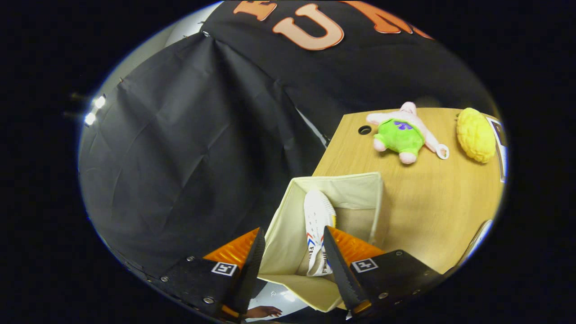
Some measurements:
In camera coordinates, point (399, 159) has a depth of 0.35 m.
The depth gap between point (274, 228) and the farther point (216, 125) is 0.29 m.
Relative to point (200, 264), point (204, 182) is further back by 0.55 m.
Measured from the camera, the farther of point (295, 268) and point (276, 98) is point (276, 98).
